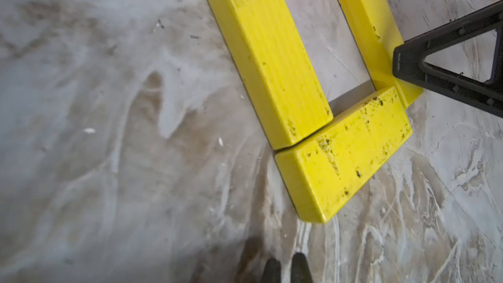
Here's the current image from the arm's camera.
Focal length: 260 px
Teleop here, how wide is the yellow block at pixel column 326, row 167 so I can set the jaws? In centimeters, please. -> 3.0 centimeters, roughly.
